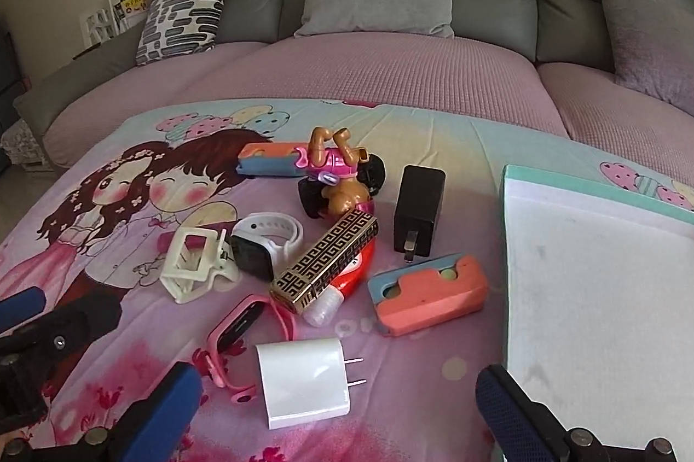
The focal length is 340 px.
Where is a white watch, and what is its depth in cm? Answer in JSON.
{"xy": [261, 257], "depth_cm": 21.6}
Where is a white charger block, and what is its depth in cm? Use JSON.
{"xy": [303, 373], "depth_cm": 15.0}
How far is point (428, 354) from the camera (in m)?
0.18
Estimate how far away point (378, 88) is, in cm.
44.5
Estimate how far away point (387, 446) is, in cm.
15.0
